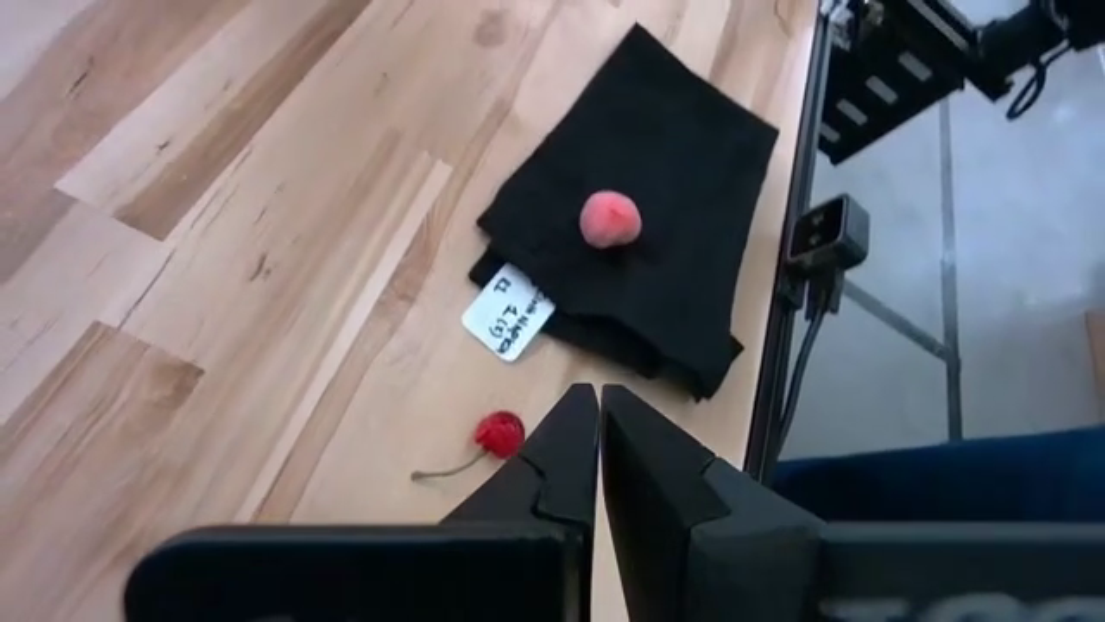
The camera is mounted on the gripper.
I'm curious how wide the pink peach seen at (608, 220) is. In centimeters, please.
3.4 centimeters
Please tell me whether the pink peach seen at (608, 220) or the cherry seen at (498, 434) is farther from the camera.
The pink peach
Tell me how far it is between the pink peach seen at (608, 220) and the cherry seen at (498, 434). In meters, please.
0.133 meters
